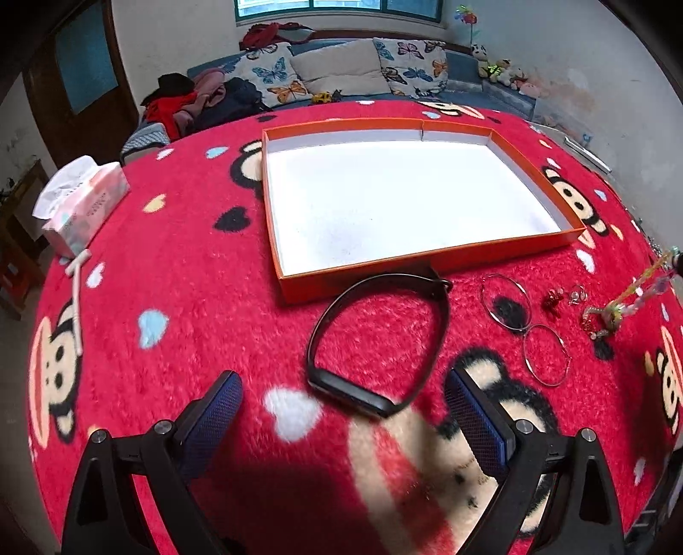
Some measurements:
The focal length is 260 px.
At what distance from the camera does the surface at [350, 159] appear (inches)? It's 9.4 inches away.
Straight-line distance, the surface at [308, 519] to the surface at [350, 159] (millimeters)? It comes to 290 millimeters.
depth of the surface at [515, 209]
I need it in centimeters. 21.7 centimeters.
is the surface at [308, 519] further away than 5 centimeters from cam yes
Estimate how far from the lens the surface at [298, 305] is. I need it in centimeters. The camera is 16.0 centimeters from the surface at [298, 305].
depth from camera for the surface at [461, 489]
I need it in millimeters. Estimated at 103 millimeters.
